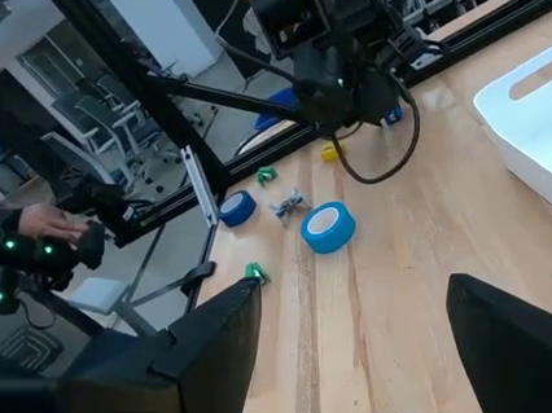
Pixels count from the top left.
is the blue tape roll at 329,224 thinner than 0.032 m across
No.
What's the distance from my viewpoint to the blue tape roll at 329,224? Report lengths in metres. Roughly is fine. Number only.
0.48
